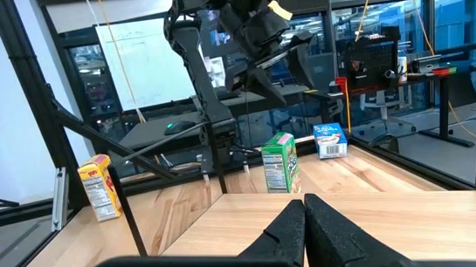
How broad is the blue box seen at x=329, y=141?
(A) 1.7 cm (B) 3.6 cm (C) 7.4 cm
C
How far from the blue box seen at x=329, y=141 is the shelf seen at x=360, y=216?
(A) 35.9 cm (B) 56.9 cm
A
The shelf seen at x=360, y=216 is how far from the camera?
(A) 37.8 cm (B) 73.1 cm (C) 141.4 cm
A
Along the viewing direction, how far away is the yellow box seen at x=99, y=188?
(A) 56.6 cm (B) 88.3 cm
A
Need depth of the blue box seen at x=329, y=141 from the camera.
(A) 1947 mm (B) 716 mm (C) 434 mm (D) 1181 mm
B
